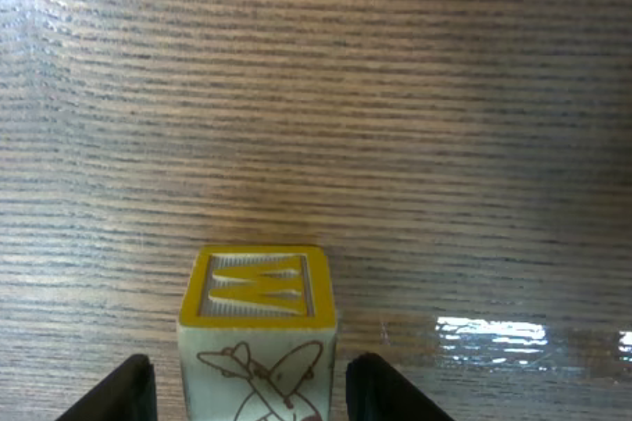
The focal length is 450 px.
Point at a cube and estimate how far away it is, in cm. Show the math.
Position in the image: (259, 320)
Edges: (178, 343), (334, 343)
Size in the image = 334 − 178 = 156 px
True size ≈ 2.9 cm
Distance from the camera = focal length × true size ÷ size in the image = 450 × 2.9 ÷ 156 = 8.4 cm
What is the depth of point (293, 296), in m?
0.091
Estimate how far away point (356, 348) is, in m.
0.121
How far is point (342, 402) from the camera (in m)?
0.131
